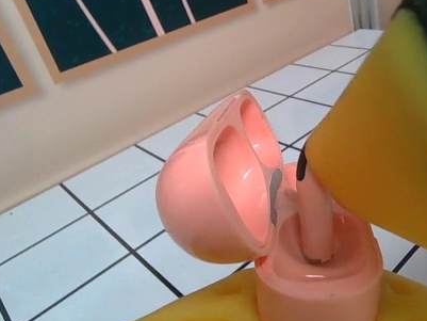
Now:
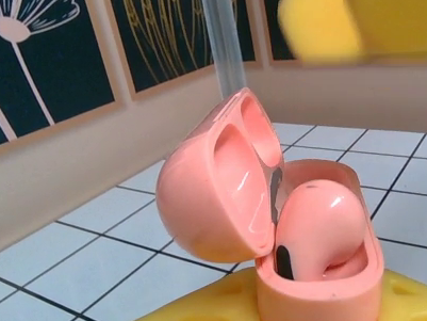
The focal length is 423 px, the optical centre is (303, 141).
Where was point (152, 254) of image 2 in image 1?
[283, 147]
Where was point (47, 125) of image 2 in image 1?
[189, 23]
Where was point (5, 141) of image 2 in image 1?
[155, 36]
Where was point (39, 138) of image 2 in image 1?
[183, 34]
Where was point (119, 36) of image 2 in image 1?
out of view
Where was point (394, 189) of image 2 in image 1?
out of view
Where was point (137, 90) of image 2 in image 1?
out of view
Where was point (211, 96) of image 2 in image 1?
[338, 3]
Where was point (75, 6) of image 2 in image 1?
out of view
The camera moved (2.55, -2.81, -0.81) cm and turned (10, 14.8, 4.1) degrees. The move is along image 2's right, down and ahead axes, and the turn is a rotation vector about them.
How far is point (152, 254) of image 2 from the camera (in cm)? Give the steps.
Same point in image 1: (283, 147)
Lens distortion: small
With the camera's turn undone = (283, 147) rotated by (-10, -14.8, -4.1) degrees = (171, 230)
Shift in y = 230 − 254 = -24 px
Pixels from centre = 230 − 141 = 89 px
Depth = (focal length × move down − pixels from centre × move ahead) ÷ shift = (423 × (-2.81) − 89 × (-0.81)) ÷ (-24) = (-1188.63 − (-72.09)) ÷ (-24) = -1116.54 ÷ (-24) = 46.5 cm
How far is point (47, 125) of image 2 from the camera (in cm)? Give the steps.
Same point in image 1: (189, 23)
Lens distortion: small
With the camera's turn undone = (189, 23) rotated by (-10, -14.8, -4.1) degrees = (60, 104)
Shift in y = 104 − 125 = -21 px
Pixels from centre = 104 − 141 = -37 px
Depth = (focal length × move down − pixels from centre × move ahead) ÷ shift = (423 × (-2.81) − (-37) × (-0.81)) ÷ (-21) = (-1188.63 − 29.97) ÷ (-21) = -1218.6 ÷ (-21) = 58.0 cm
